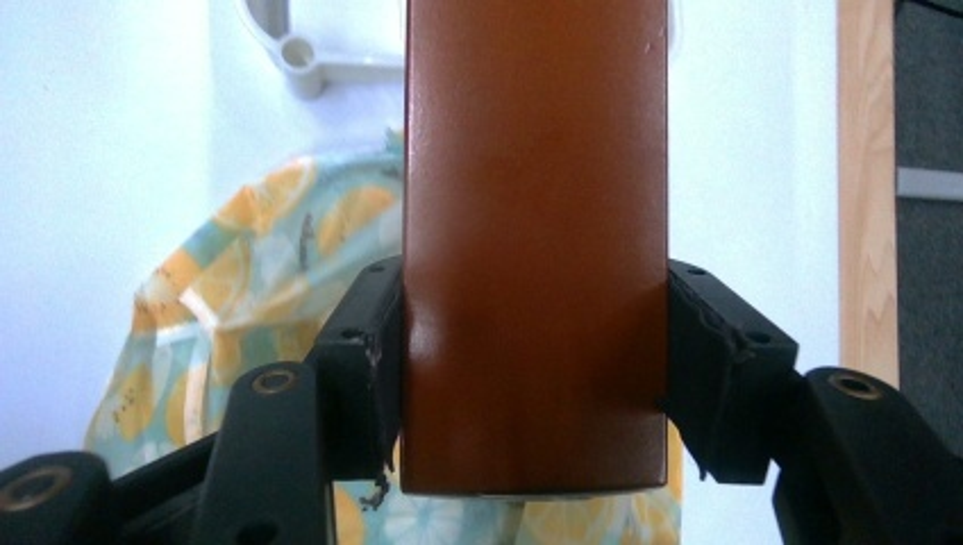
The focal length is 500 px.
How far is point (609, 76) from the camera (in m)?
0.09
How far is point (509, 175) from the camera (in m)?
0.09
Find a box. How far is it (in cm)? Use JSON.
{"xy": [534, 228], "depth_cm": 8.7}
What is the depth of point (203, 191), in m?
0.23
